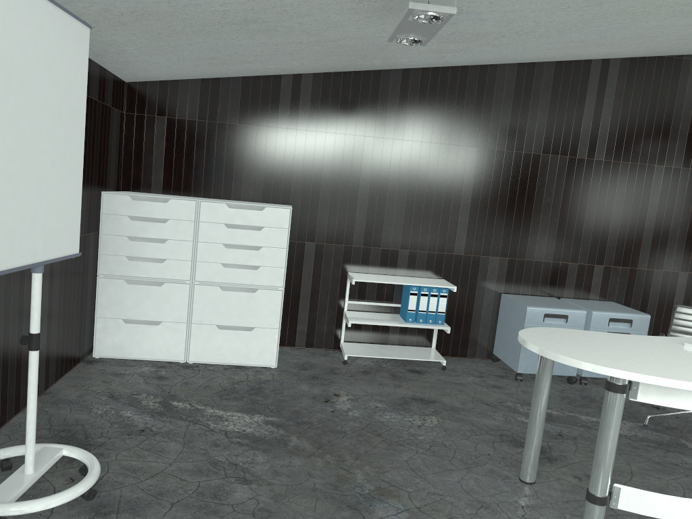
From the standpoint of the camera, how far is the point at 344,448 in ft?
10.2

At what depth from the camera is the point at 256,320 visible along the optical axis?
4275mm

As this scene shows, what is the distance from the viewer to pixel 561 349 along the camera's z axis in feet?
8.11

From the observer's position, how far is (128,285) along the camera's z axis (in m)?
4.15

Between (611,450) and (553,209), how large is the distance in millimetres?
2988

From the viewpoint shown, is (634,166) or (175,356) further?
(634,166)

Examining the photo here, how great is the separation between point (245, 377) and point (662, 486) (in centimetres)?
254

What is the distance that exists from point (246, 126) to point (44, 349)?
2.21 m

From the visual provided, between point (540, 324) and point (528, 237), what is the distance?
833 mm

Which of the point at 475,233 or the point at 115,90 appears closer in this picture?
the point at 115,90

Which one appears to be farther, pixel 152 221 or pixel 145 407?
pixel 152 221

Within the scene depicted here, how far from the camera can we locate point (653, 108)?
195 inches

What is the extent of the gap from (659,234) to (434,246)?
6.37 feet

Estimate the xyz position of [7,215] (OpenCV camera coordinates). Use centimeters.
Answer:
(-112, -15, 198)

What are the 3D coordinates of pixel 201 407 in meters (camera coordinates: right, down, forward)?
(-0.84, 0.86, 3.48)

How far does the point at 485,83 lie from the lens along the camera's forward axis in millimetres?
4818

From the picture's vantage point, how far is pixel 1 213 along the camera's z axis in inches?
76.8

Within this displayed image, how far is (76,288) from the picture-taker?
3846mm

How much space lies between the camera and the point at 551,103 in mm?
4876

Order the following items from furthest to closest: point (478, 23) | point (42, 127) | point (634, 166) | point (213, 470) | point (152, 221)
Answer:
1. point (634, 166)
2. point (152, 221)
3. point (478, 23)
4. point (213, 470)
5. point (42, 127)

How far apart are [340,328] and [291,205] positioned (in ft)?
3.60

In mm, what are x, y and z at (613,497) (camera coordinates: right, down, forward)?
(1062, 946, 2381)

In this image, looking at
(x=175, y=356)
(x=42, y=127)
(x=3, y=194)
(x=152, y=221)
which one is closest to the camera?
(x=3, y=194)
